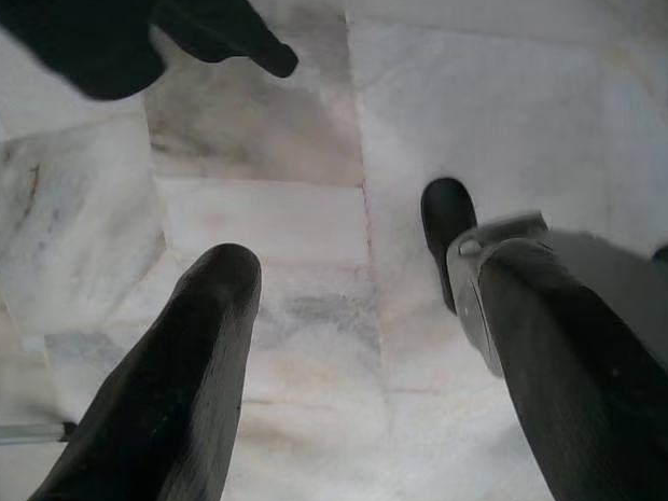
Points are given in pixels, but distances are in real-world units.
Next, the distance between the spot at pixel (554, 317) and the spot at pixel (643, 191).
approximately 607 mm
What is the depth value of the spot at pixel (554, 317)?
approximately 71 mm
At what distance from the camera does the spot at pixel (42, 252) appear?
approximately 678 mm
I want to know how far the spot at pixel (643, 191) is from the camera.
approximately 548 mm
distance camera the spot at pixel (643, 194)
approximately 549 mm
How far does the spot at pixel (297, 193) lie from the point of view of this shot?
approximately 600 mm
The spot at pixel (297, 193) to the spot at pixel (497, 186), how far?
approximately 268 mm
